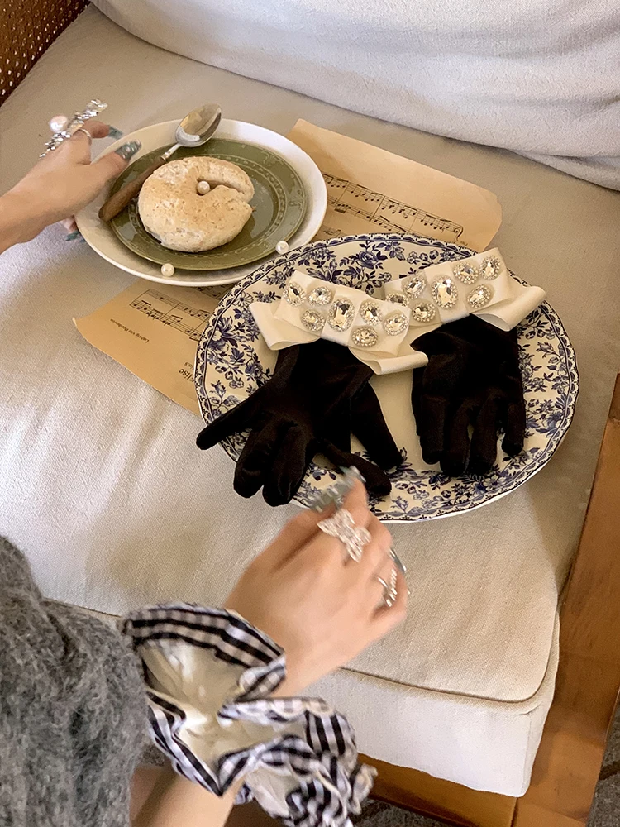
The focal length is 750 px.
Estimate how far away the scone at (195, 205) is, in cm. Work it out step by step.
Edges: (137, 206), (251, 206)
True span across the line of sight ~ 10.9 cm
Span in the image = 251 - 137 = 114 px
Depth = focal length * true span / span in the image = 750 * 10.9 / 114 = 71.7 cm
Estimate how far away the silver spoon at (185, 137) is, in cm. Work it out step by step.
Edges: (103, 221), (218, 106)
True span across the line of sight ~ 17.6 cm
Span in the image = sqrt((218 - 103)**2 + (221 - 106)**2) = 163 px
Depth = focal length * true span / span in the image = 750 * 17.6 / 163 = 81.0 cm
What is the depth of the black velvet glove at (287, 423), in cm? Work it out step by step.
Edges: (196, 445), (396, 445)
True span across the line of sight ~ 15.3 cm
Span in the image = 396 - 196 = 200 px
Depth = focal length * true span / span in the image = 750 * 15.3 / 200 = 57.4 cm
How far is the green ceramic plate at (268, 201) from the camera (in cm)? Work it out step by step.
Edges: (108, 225), (304, 189)
True span across the line of sight ~ 20.1 cm
Span in the image = sqrt((304 - 108)**2 + (225 - 189)**2) = 199 px
Depth = focal length * true span / span in the image = 750 * 20.1 / 199 = 75.8 cm
